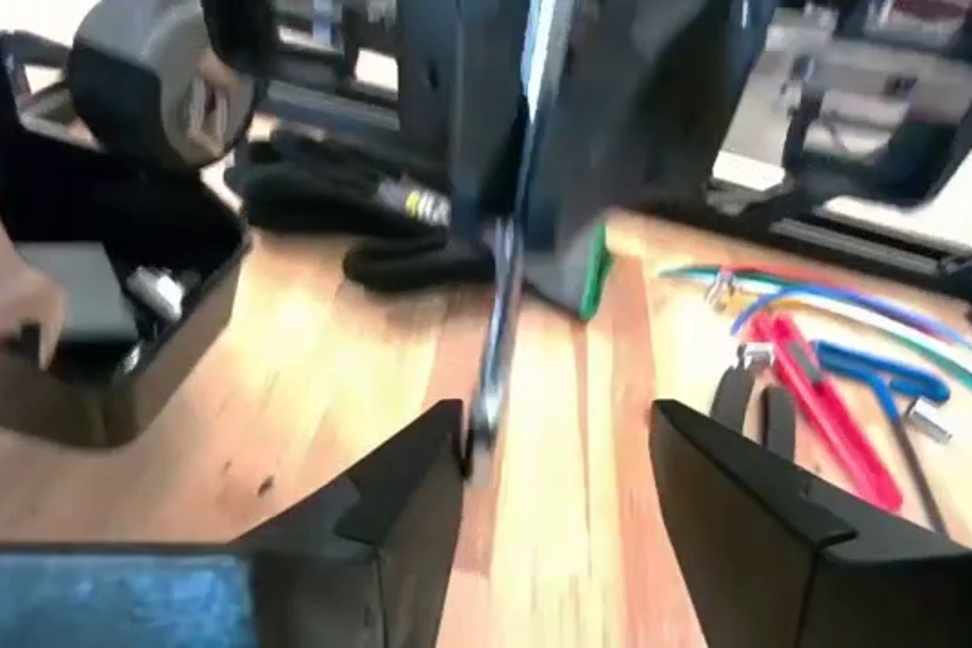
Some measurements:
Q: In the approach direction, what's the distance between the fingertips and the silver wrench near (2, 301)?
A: 1.8 centimetres or so.
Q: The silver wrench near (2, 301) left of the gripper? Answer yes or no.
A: yes
